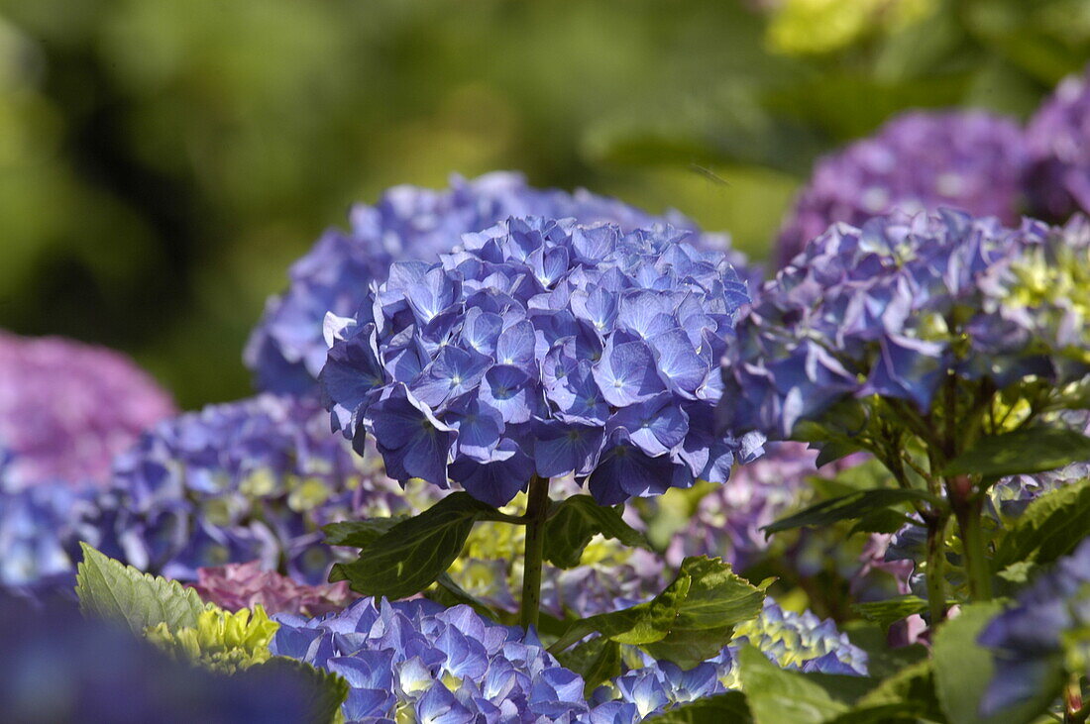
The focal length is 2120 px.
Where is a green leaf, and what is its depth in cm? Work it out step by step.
Pixel: (680, 614)
Edges: (549, 649), (770, 581)
Size in the image = sqrt((770 - 549)**2 + (649 - 581)**2) = 231 px
Actual size ~ 8.5 cm
Distance = focal length * actual size / size in the image = 2120 * 8.5 / 231 = 78.0 cm
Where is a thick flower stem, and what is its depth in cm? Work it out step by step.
Pixel: (534, 550)
Edges: (527, 628), (538, 477)
Size in the image = sqrt((538 - 527)**2 + (628 - 477)**2) = 151 px
Actual size ~ 5.7 cm
Distance = focal length * actual size / size in the image = 2120 * 5.7 / 151 = 80.0 cm
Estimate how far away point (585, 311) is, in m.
0.756
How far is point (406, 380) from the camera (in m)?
0.750
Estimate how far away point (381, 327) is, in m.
0.760
